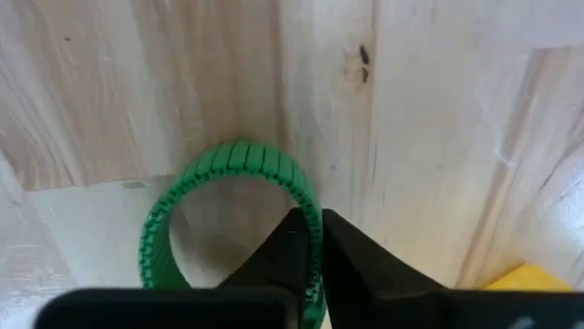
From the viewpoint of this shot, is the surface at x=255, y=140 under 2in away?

No.

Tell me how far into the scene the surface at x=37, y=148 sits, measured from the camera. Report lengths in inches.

Approximately 3.4in.

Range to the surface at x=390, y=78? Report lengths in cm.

Approximately 9.6cm.

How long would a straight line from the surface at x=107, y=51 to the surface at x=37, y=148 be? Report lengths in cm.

Approximately 3.5cm.

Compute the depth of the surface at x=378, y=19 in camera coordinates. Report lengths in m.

Approximately 0.087m.

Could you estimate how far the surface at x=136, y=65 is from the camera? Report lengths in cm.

Approximately 8.2cm.

